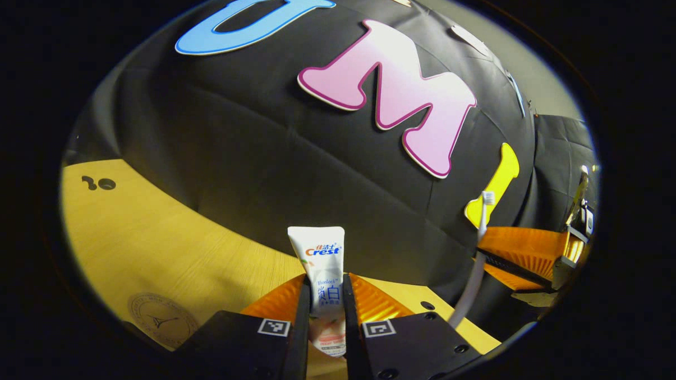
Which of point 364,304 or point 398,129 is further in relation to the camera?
point 398,129

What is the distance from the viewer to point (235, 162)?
10.54 inches

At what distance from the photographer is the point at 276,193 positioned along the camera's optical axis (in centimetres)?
29.9

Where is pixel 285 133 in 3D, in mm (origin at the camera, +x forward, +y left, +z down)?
(263, 83, -102)

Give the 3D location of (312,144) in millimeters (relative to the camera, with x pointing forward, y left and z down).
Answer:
(277, 40, -83)

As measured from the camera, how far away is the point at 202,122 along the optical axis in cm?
22.7

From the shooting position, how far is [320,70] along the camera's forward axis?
9.15 inches

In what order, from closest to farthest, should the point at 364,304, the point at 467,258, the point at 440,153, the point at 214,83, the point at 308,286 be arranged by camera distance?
the point at 364,304, the point at 308,286, the point at 214,83, the point at 440,153, the point at 467,258

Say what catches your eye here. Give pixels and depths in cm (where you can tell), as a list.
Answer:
- white toothpaste tube (322, 270): 11.0 cm
- wooden desktop (156, 242)
- toothbrush (473, 283)
- round coaster (160, 320)

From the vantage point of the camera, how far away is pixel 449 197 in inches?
14.32

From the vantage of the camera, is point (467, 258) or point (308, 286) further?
point (467, 258)

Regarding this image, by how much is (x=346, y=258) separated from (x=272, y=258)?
6.49 inches

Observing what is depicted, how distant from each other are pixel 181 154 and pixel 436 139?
19.87 inches

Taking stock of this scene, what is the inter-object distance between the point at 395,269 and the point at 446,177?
295 mm

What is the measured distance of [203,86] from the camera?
19.8cm

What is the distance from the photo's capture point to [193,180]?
26.6cm

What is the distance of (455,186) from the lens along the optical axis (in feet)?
1.170

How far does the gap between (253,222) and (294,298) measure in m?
0.267
